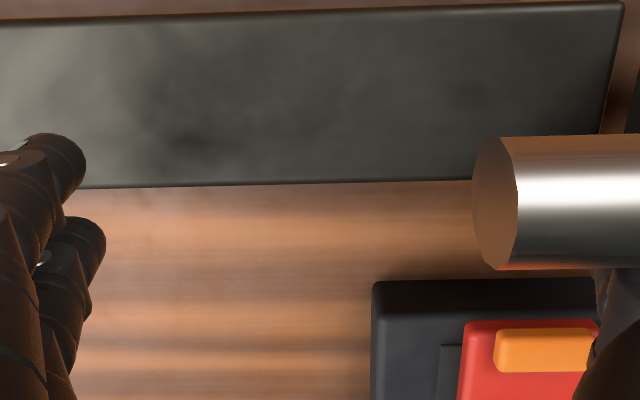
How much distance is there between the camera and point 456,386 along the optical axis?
229 millimetres

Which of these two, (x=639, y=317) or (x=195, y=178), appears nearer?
(x=639, y=317)

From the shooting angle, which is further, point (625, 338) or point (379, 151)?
point (379, 151)

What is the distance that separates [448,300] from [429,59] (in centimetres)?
11.8

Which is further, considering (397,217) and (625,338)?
(397,217)

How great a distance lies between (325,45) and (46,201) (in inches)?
4.28

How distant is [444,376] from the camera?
0.226 meters

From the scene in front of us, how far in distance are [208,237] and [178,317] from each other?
2.19 inches

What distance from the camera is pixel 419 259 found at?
244 mm

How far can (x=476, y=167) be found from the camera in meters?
0.098

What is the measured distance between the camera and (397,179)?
0.640 feet

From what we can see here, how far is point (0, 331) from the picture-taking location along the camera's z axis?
0.063m

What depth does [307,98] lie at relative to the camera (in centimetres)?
18.2

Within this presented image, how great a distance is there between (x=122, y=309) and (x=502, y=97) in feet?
0.732

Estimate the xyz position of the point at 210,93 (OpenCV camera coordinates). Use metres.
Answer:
(-0.043, -0.042, 0.181)

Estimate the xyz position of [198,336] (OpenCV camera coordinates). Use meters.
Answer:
(-0.070, 0.079, 0.266)

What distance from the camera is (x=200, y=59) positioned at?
0.176 meters

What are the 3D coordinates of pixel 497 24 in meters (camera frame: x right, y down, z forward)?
(0.066, -0.065, 0.170)

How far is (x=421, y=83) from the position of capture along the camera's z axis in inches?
7.04

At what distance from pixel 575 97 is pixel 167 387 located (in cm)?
26.7

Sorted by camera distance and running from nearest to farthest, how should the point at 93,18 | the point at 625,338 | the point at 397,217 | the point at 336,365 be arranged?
the point at 625,338, the point at 93,18, the point at 397,217, the point at 336,365

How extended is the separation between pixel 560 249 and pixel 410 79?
0.371 ft

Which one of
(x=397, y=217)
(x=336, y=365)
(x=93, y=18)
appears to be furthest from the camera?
(x=336, y=365)
